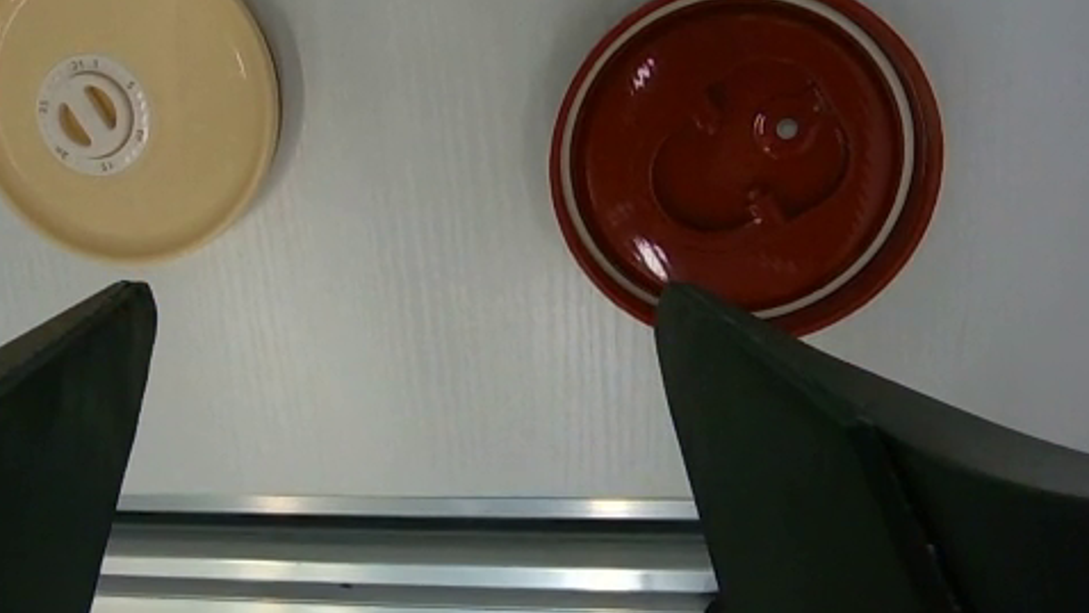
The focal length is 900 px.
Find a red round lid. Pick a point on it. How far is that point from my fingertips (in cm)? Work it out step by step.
Where the fingertips would meet: pixel (401, 306), depth ≈ 14.9 cm
Red round lid: pixel (746, 151), depth ≈ 28.3 cm
Forward = object depth - fingertip depth = 28.3 - 14.9 = 13.4 cm
Right of the fingertips ≈ 10.8 cm
Down from the fingertips ≈ -3.2 cm
Straight-line distance = sqrt(forward^2 + right^2 + down^2) = sqrt(13.4^2 + 10.8^2 + (-3.2)^2) = 17.5 cm
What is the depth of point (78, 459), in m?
0.12
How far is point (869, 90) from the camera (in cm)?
27.0
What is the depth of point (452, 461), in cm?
32.8
